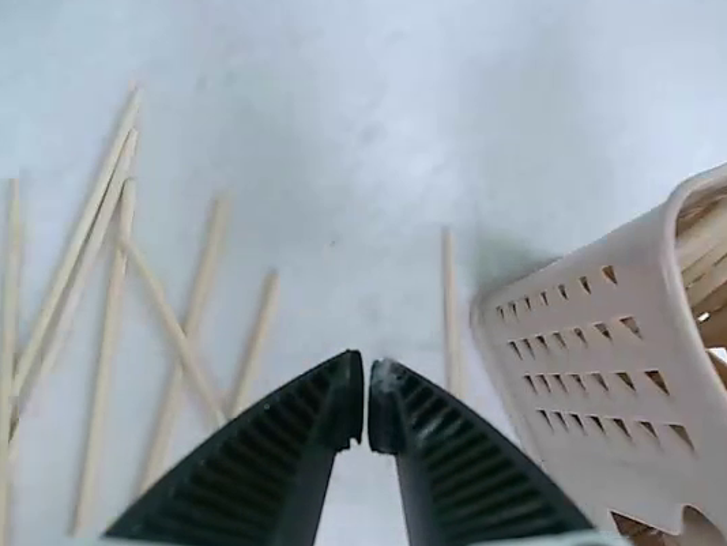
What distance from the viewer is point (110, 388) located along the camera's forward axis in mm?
266

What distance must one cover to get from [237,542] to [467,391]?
0.709ft

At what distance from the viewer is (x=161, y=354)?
10.72 inches

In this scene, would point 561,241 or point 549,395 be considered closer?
point 549,395

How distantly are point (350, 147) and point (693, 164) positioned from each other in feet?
0.634

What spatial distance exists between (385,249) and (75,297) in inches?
5.51

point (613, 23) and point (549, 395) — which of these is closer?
point (549, 395)

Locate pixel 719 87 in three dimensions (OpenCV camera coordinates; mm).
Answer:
(207, -108, 356)

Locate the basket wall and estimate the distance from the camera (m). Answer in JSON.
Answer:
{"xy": [607, 368], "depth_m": 0.186}

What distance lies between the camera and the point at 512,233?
1.034 feet

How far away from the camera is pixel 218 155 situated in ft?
0.978

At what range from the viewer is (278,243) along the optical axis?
0.291 meters

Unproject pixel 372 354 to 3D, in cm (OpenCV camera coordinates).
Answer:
(0.4, 3.8, 28.5)

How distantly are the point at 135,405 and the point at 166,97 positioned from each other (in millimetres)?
144

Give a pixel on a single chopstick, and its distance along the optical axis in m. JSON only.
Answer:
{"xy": [451, 309], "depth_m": 0.295}

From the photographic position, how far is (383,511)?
27.3cm

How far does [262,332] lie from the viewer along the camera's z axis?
279mm

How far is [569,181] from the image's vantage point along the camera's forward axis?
1.076 feet
